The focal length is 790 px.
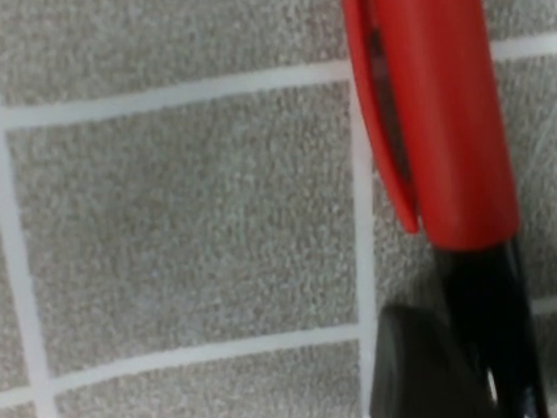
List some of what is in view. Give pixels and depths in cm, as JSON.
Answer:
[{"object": "pen", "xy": [445, 126], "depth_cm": 9.9}]

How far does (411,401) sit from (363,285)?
31mm

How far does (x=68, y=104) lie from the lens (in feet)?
0.33

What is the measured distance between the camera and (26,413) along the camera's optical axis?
0.368ft

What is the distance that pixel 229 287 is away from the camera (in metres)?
0.11

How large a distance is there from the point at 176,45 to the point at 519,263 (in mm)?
54

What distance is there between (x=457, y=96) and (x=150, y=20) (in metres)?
0.04

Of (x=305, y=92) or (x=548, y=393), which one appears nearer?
(x=305, y=92)

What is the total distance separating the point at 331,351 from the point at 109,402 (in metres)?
0.03

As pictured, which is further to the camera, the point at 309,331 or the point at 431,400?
the point at 309,331

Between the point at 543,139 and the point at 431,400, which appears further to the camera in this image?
the point at 543,139

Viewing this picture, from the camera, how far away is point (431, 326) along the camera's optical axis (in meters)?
0.11

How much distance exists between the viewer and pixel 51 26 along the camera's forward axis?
3.77 inches

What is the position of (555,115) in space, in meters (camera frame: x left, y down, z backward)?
(-0.037, -0.013, -0.112)

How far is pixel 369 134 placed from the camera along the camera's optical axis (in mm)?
105

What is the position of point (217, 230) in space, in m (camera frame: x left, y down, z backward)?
(0.008, 0.003, -0.108)

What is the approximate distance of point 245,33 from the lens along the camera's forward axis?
0.330 ft

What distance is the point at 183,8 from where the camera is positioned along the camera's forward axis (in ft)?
0.32
